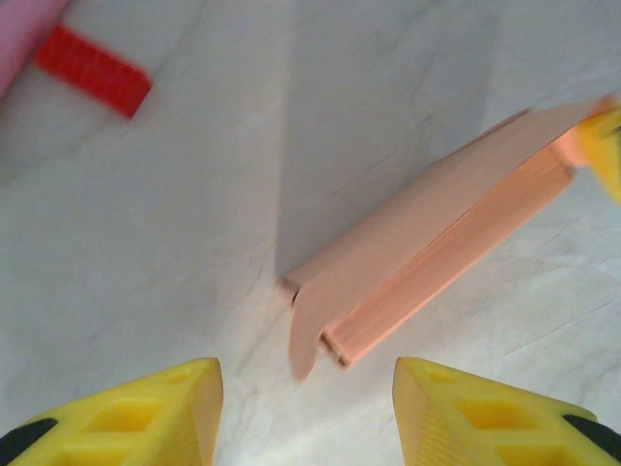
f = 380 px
* **fingertips to the pink tube:** Left: 17.6 centimetres; up: 8.9 centimetres; forward: 20.6 centimetres
